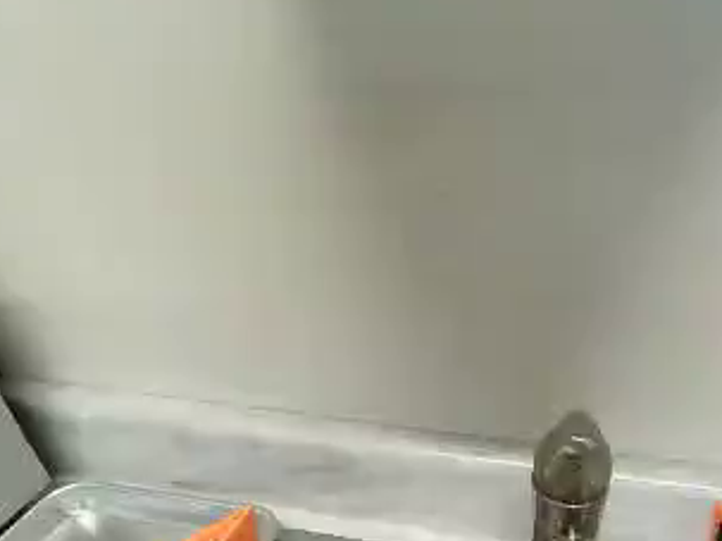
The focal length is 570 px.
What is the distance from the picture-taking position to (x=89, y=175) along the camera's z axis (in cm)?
48.5

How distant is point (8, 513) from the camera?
53.4 centimetres

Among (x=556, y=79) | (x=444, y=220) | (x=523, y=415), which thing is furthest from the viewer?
(x=523, y=415)

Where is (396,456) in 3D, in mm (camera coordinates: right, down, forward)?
(27, 155, 463)

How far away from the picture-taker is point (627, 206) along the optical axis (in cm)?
34.3

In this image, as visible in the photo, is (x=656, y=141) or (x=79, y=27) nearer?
(x=656, y=141)

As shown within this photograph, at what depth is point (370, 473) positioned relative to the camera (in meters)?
0.478

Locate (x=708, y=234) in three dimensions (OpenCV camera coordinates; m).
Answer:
(0.212, -0.025, 0.329)

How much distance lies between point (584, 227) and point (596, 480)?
0.527 feet

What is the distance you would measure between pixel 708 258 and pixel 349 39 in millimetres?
254

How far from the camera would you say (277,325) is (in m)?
0.480

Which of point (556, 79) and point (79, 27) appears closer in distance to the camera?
point (556, 79)

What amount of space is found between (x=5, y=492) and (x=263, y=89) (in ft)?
1.356

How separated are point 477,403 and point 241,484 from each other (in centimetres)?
24.4

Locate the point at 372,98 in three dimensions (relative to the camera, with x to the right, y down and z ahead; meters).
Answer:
(0.010, -0.100, 0.381)

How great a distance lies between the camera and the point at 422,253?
0.408 m

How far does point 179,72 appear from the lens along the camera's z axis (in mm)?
423

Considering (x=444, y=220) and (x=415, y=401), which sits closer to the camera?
(x=444, y=220)

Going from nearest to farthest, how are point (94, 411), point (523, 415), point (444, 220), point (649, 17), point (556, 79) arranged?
point (649, 17) < point (556, 79) < point (444, 220) < point (523, 415) < point (94, 411)

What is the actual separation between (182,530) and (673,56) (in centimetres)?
53.0

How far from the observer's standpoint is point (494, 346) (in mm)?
415

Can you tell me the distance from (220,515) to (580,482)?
352 mm

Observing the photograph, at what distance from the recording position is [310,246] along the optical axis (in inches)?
17.29
